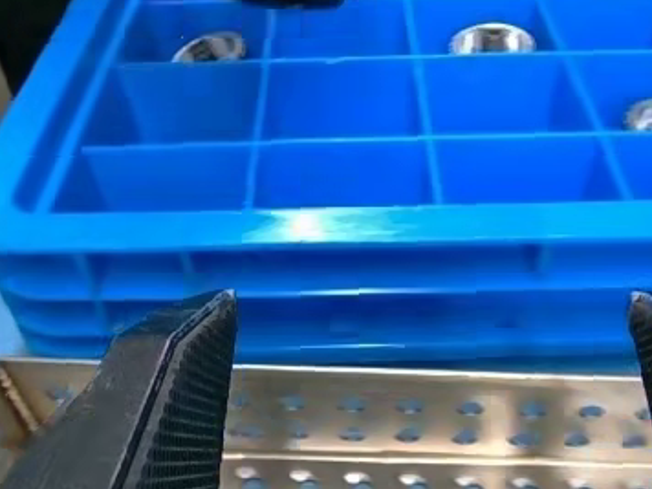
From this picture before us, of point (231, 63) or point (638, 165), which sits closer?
point (638, 165)

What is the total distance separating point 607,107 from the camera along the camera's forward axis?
0.858 ft

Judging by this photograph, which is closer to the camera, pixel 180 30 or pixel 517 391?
pixel 517 391

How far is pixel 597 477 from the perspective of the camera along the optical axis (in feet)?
0.606

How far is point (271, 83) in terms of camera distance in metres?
0.264

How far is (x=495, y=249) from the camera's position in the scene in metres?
0.178

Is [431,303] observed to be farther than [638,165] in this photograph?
No

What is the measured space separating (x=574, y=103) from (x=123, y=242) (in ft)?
0.540

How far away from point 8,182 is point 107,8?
0.361 ft

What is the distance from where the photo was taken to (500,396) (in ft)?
0.581

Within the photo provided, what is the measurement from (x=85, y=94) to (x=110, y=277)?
0.096 meters

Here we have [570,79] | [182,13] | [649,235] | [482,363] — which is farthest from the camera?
[182,13]

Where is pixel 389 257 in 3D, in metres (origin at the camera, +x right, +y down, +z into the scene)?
(0.016, 0.003, 0.180)

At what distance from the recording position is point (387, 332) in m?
0.198

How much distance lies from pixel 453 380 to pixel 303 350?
0.045m

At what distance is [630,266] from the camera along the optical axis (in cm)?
17.7

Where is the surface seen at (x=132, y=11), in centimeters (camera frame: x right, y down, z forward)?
(-7.9, -9.5, 29.4)

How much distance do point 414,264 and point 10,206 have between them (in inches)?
4.28

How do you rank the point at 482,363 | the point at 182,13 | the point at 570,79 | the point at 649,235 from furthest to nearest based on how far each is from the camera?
the point at 182,13, the point at 570,79, the point at 482,363, the point at 649,235

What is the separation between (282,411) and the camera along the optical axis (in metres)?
0.186

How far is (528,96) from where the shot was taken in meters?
0.264

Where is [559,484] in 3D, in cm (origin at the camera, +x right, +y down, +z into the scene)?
(6.1, 6.3, 18.4)

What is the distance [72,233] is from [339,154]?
3.42 inches
